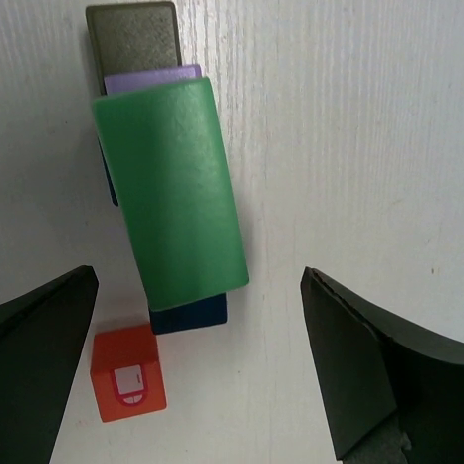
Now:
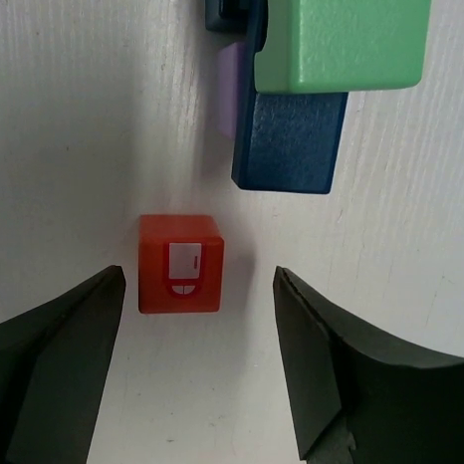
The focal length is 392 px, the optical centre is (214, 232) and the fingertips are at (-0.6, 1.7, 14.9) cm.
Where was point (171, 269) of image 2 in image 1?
[120, 387]
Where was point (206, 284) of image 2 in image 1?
[151, 392]
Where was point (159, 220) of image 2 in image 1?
[108, 341]
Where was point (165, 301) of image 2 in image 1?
[121, 410]
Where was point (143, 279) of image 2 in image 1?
[100, 400]
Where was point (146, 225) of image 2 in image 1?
[96, 354]
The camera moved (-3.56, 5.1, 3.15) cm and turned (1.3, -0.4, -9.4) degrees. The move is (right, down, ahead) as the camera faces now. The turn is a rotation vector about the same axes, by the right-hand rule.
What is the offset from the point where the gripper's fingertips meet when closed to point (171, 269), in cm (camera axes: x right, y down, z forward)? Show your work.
In image 1: (120, 387)
Lens distortion: small
Corrected for the turn = (120, 387) rotated by (-1.3, 0.4, 9.4) degrees = (97, 380)
Parallax in y = 380 - 269 = 111 px
Pixels from centre = 380 - 232 = 148 px
Depth = (focal length · move down - pixels from centre · move ahead) / parallax = (392 · 5.1 - 148 · 3.15) / 111 = (1999.2 - 466.2) / 111 = 1533 / 111 = 13.8 cm
Right of the camera = (x - centre x) · depth / focal length = (171 - 214) · 13.8 / 392 = -1.5 cm
Down from the camera = (y - centre y) · depth / focal length = (269 - 232) · 13.8 / 392 = 1.3 cm
From the fingertips = (right, down, depth) - fingertips = (-1.5, 1.3, 13.8) - (-0.6, 1.7, 14.9) = (-0.9, -0.4, -1.1) cm
Between the fingers? maybe
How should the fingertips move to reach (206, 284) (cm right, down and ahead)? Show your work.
In image 1: (151, 392)
Lens distortion: small
Corrected for the turn = (151, 392) rotated by (-1.3, 0.4, 9.4) degrees = (127, 390)
Parallax in y = 390 - 284 = 106 px
Pixels from centre = 390 - 232 = 158 px
Depth = (focal length · move down - pixels from centre · move ahead) / parallax = (392 · 5.1 - 158 · 3.15) / 106 = (1999.2 - 497.7) / 106 = 1501.5 / 106 = 14.2 cm
Right of the camera = (x - centre x) · depth / focal length = (206 - 214) · 14.2 / 392 = -0.3 cm
Down from the camera = (y - centre y) · depth / focal length = (284 - 232) · 14.2 / 392 = 1.9 cm
From the fingertips = (right, down, depth) - fingertips = (-0.3, 1.9, 14.2) - (-0.6, 1.7, 14.9) = (0.3, 0.2, -0.7) cm
Between the fingers? yes
